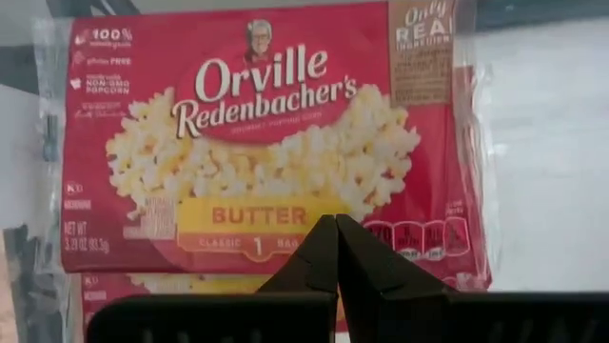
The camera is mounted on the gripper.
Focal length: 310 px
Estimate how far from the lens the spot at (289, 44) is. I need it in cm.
12.2
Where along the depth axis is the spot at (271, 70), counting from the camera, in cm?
12.2
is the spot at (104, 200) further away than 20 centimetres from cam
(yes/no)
No.
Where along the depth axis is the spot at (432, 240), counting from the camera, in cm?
11.7
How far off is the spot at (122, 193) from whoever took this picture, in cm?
11.9
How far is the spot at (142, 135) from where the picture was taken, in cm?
12.1
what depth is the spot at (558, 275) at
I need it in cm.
24.2
